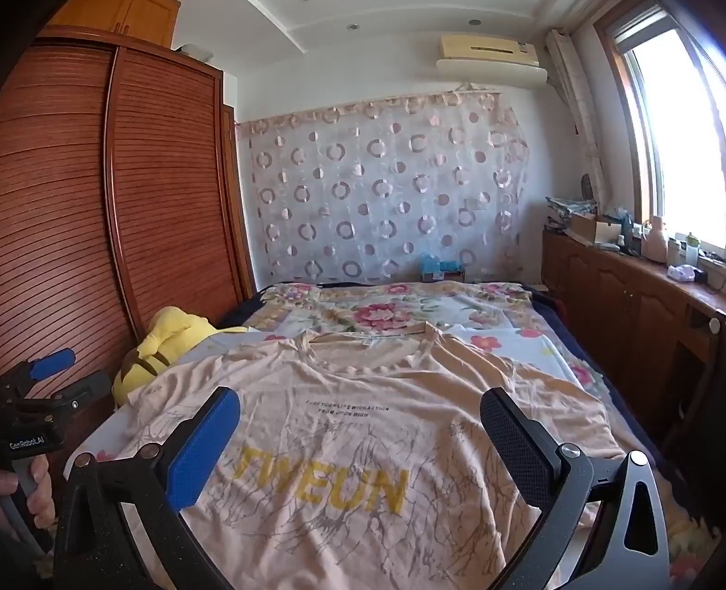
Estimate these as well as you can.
less depth (pixel (473, 257) vs pixel (211, 171)): pixel (211, 171)
pixel (535, 372) observed depth (metres): 0.3
point-to-point distance pixel (211, 171)–pixel (535, 372) (metres): 1.5
